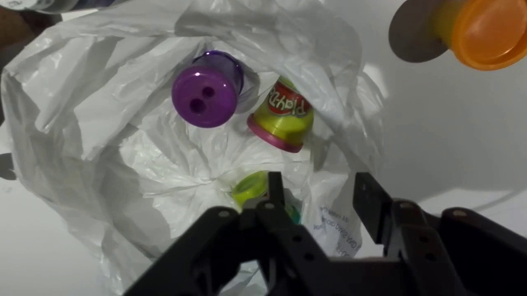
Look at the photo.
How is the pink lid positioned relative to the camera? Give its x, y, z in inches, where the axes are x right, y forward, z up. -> 0.3, 9.0, 0.4
